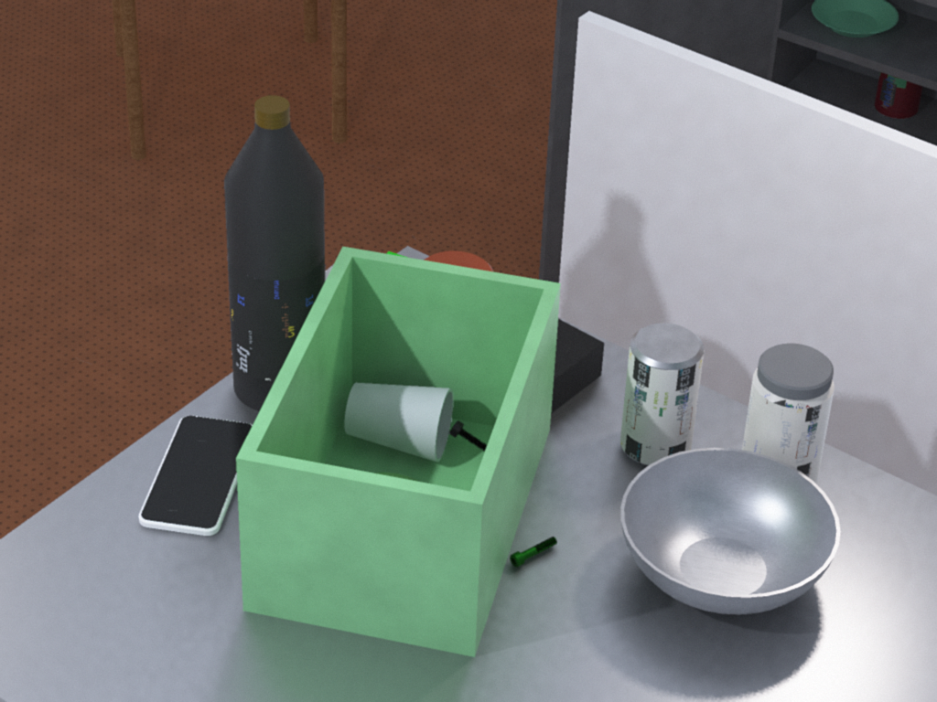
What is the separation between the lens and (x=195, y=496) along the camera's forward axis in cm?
188.1

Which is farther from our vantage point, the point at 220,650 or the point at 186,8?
the point at 186,8

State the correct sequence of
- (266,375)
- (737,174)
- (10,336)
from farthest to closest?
(10,336) → (737,174) → (266,375)

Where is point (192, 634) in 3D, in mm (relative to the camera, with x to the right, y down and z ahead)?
(-229, 235, 1760)

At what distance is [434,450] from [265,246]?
236 millimetres

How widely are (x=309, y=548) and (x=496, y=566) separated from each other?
166mm

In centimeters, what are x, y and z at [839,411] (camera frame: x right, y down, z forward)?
(41.6, 6.8, 238.0)

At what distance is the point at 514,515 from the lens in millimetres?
1844

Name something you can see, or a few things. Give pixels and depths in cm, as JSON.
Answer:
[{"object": "bolt", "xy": [467, 435], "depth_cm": 193.7}, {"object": "cup", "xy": [402, 417], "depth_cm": 190.0}]

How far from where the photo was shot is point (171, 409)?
3.404 meters

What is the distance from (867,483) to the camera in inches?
76.23

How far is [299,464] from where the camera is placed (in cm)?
167.5

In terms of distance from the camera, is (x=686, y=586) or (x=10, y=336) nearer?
(x=686, y=586)

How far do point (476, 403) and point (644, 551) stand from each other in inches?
9.28

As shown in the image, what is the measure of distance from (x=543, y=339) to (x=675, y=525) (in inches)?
8.03

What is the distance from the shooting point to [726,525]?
1.877m

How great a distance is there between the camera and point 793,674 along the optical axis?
1748 millimetres

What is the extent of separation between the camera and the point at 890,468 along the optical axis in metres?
2.375
